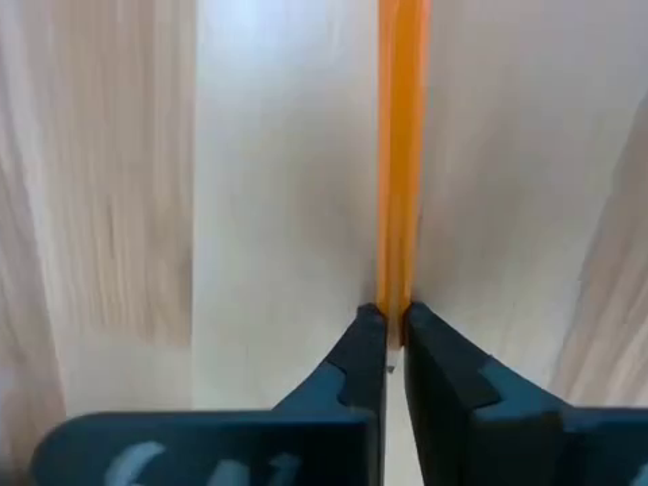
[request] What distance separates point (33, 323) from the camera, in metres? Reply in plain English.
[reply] Roughly 0.137 m.
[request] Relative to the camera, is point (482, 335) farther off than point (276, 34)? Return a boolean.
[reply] True
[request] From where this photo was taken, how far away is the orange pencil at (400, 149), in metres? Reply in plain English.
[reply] Depth: 0.096 m.
